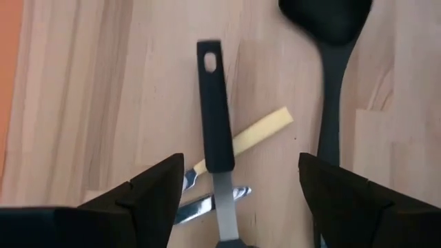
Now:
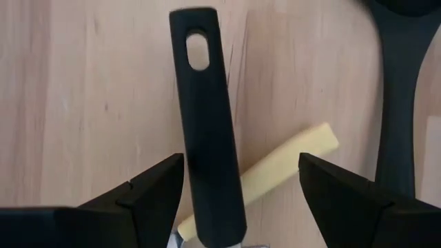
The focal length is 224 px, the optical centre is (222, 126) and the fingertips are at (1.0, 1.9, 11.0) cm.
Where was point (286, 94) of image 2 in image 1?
[262, 89]
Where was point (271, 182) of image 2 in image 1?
[251, 142]
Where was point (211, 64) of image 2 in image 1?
[217, 70]
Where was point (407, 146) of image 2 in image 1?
[336, 123]
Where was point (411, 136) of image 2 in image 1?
[339, 118]
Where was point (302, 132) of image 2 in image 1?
[271, 113]
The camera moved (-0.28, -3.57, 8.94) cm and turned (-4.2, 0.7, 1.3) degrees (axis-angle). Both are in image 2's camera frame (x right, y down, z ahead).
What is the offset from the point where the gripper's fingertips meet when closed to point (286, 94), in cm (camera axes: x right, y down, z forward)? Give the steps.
In image 1: (262, 89)
Lens distortion: small
Corrected for the turn = (262, 89) rotated by (4.2, -0.7, -1.3) degrees = (259, 71)
Parallax in x = 259 − 286 = -27 px
Pixels from centre = 259 − 222 = 37 px
Depth = (focal length × move right − pixels from centre × move ahead) / parallax = (224 × (-0.28) − 37 × 8.94) / (-27) = (-62.72 − 330.78) / (-27) = -393.5 / (-27) = 14.6 cm
Right of the camera = (x − centre x) × depth / focal length = (286 − 222) × 14.6 / 224 = 4.2 cm
Down from the camera = (y − centre y) × depth / focal length = (94 − 126) × 14.6 / 224 = -2.1 cm
From the fingertips = (right, down, depth) − fingertips = (4.2, -2.1, 14.6) − (1.0, 1.9, 11.0) = (3.2, -4.0, 3.6) cm
If I closed now, would that point be between the fingertips? no
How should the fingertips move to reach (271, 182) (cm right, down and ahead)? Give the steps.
In image 1: (251, 142)
Lens distortion: small
Corrected for the turn = (251, 142) rotated by (4.2, -0.7, -1.3) degrees = (248, 125)
Parallax in y = 125 − 182 = -57 px
Pixels from centre = 125 − 126 = -1 px
Depth = (focal length × move down − pixels from centre × move ahead) / parallax = (224 × (-3.57) − (-1) × 8.94) / (-57) = (-799.68 − (-8.94)) / (-57) = -790.74 / (-57) = 13.9 cm
Right of the camera = (x − centre x) × depth / focal length = (271 − 222) × 13.9 / 224 = 3.0 cm
Down from the camera = (y − centre y) × depth / focal length = (182 − 126) × 13.9 / 224 = 3.5 cm
From the fingertips = (right, down, depth) − fingertips = (3.0, 3.5, 13.9) − (1.0, 1.9, 11.0) = (2.0, 1.6, 2.9) cm
If I closed now, would that point be between the fingertips? no
